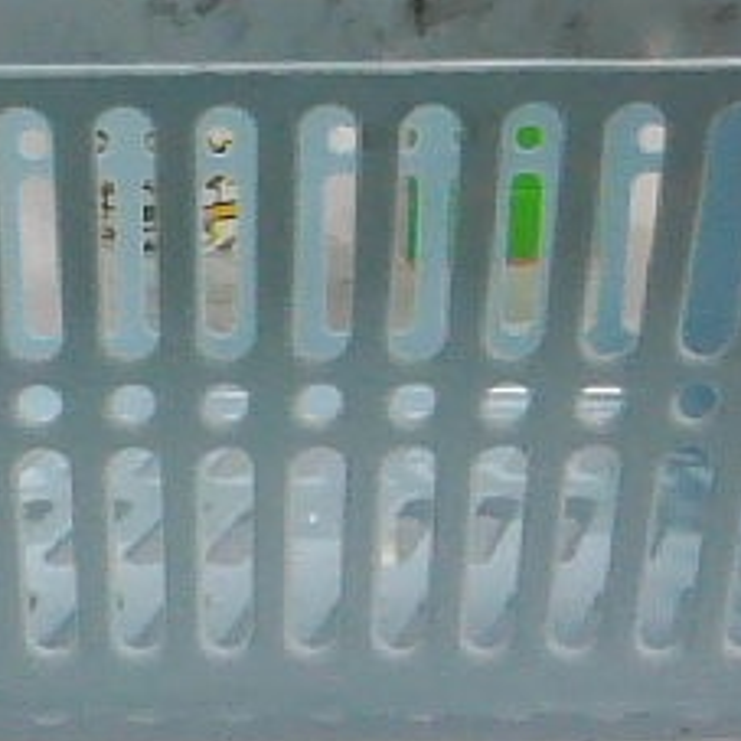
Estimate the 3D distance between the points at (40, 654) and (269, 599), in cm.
5.2
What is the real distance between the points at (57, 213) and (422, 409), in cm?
8.4
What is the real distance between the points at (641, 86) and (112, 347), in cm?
11.3
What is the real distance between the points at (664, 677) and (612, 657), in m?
0.01
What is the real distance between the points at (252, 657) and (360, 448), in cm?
5.8
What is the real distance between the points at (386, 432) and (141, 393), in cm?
5.1
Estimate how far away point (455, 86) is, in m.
0.29
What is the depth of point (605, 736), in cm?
37.2
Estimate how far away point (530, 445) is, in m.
0.33
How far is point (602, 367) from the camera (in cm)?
32.1
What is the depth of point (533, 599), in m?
0.35
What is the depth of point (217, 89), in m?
0.29
